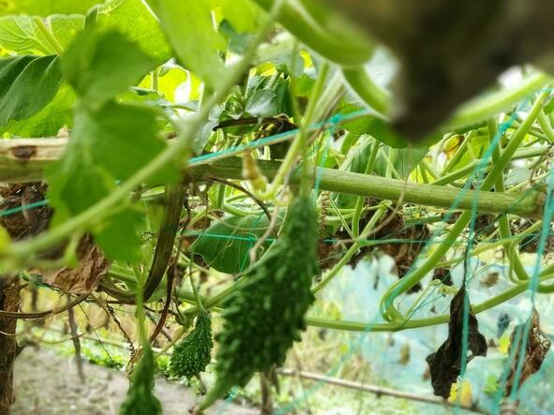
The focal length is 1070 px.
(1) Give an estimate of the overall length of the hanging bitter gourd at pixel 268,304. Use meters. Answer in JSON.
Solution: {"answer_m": 0.14}
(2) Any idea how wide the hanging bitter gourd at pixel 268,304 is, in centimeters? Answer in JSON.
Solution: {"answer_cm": 4}
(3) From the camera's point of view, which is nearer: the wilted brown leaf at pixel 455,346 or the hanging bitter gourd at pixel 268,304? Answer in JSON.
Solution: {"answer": "hanging bitter gourd"}
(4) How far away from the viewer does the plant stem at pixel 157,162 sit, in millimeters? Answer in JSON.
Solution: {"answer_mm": 563}
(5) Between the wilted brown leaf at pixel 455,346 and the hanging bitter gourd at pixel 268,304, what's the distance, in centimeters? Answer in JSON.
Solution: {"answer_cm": 50}
